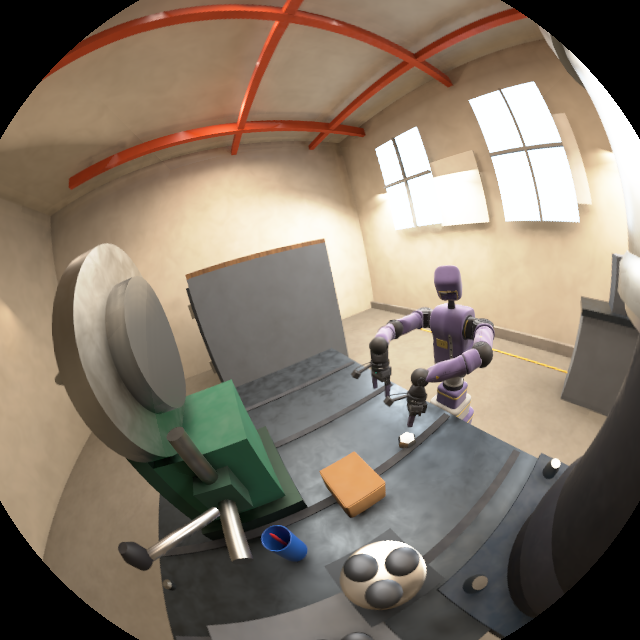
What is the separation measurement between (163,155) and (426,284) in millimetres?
5180

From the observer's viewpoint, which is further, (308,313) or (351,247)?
(351,247)

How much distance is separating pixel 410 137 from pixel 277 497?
4.132 metres

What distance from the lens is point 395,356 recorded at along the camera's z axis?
111.06 inches

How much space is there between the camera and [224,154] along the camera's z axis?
3002 millimetres

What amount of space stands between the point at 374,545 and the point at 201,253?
399.2cm

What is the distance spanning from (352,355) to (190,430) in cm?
280.3

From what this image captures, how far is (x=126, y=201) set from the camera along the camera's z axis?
2.388 metres

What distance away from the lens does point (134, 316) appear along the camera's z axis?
336mm

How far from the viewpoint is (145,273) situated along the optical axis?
285.9cm

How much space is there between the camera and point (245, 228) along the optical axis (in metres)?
3.519

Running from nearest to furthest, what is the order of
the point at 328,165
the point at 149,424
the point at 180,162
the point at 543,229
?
the point at 149,424
the point at 543,229
the point at 180,162
the point at 328,165

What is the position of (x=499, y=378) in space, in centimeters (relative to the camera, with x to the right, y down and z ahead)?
(191.2, 62.3, 175.8)

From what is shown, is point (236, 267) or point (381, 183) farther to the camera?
point (381, 183)

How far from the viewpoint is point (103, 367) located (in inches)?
9.16

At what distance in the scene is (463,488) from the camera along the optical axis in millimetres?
419

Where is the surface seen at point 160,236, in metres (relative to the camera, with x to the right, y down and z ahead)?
(-2.679, -1.402, 2.862)

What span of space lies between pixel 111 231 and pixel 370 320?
5204 millimetres

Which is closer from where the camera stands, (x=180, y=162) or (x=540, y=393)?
(x=540, y=393)

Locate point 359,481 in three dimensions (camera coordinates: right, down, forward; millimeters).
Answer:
(108, 443, 489)

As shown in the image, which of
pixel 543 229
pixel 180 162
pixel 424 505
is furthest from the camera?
pixel 180 162

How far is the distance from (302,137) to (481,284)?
4238mm

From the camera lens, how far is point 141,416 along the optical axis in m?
0.300
